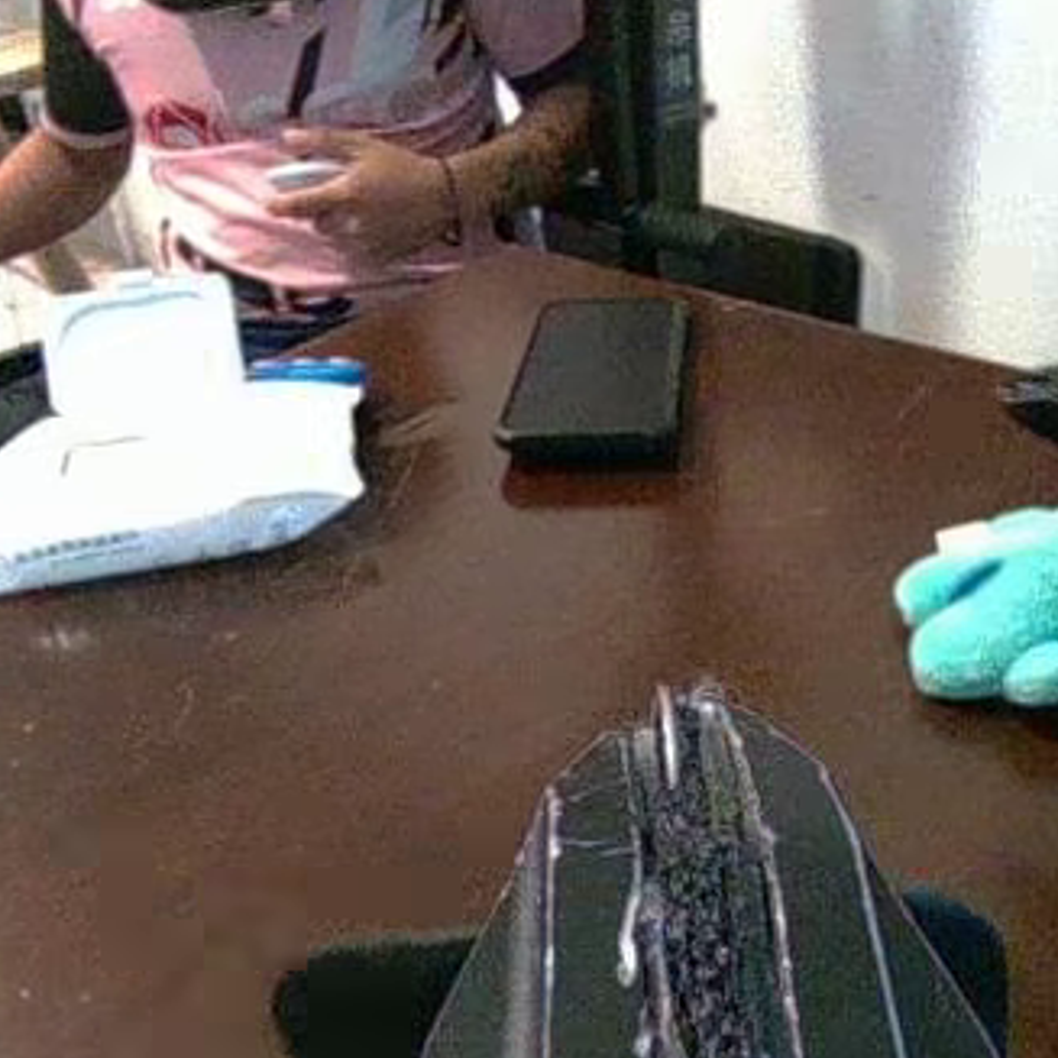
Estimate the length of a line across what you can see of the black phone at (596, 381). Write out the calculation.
Actual size ≈ 7.5 cm
Edges: (516, 381), (684, 381)
Size in the image = 684 − 516 = 168 px
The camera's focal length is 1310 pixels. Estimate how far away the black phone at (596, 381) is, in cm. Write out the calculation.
Depth = focal length × actual size / size in the image = 1310 × 7.5 / 168 = 58.5 cm
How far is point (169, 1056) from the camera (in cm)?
32.5
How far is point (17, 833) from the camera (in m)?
0.399
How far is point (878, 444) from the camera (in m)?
0.534
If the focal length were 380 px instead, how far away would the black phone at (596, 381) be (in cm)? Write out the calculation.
Depth = focal length × actual size / size in the image = 380 × 7.5 / 168 = 17.0 cm
